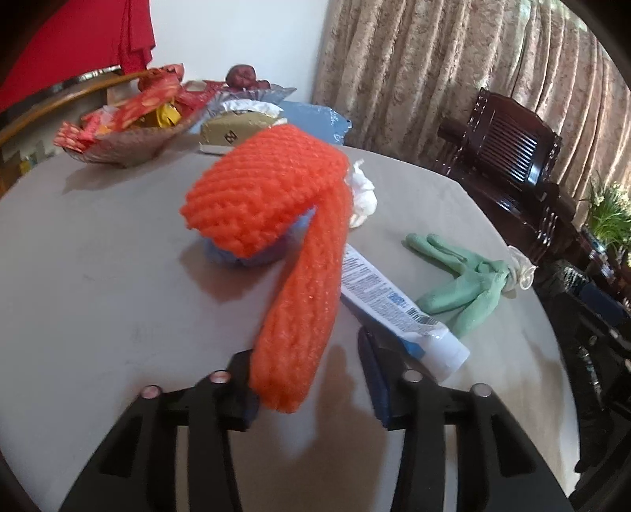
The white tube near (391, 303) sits 0.16 metres from the camera.
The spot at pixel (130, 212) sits 0.20 metres from the camera.
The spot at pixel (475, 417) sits 0.05 metres from the camera.
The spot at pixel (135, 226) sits 0.19 metres from the camera.
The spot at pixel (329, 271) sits 0.10 metres from the camera.
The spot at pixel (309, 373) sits 0.08 metres from the camera.
